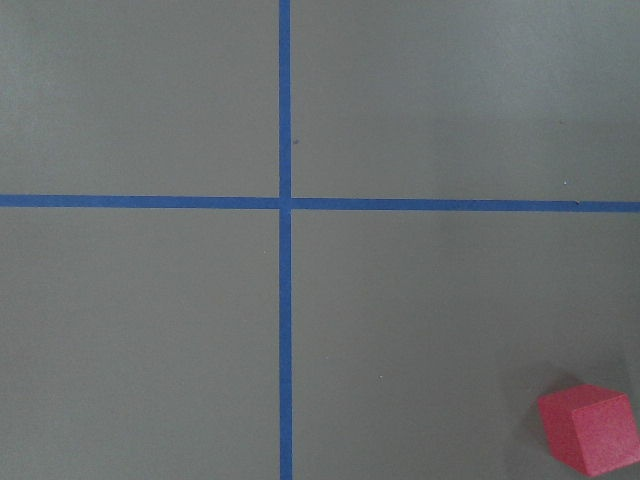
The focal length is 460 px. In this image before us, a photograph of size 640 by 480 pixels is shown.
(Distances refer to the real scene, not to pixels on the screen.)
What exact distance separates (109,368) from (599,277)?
42.6cm

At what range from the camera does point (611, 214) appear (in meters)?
0.43

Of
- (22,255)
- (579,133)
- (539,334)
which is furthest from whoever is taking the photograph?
(579,133)

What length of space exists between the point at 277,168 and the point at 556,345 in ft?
0.94

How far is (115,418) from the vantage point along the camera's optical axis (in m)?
0.36

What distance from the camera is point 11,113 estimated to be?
0.38 meters

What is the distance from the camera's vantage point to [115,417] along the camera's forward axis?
14.27 inches

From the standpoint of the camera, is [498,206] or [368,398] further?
[498,206]

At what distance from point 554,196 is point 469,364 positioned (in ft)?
0.56

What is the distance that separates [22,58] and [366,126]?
0.30m

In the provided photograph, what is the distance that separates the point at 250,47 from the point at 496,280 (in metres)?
0.30

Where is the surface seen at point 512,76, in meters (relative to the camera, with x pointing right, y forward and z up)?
(0.179, 0.432, 0.154)

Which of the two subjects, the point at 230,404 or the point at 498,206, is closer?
the point at 230,404

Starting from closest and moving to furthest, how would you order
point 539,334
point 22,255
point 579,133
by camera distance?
point 22,255 → point 539,334 → point 579,133

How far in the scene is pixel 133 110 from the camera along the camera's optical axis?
39.2cm

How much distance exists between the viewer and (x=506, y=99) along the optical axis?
0.43 metres

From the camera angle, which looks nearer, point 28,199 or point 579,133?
point 28,199

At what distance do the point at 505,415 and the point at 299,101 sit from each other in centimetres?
32.3

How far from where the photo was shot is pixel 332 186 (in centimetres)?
40.2

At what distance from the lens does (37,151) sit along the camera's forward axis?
0.38m

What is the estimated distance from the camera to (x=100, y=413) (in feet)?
1.19

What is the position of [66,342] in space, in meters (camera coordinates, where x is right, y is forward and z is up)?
(-0.200, 0.366, -0.079)

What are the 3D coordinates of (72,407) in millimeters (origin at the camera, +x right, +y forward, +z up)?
(-193, 360, -129)
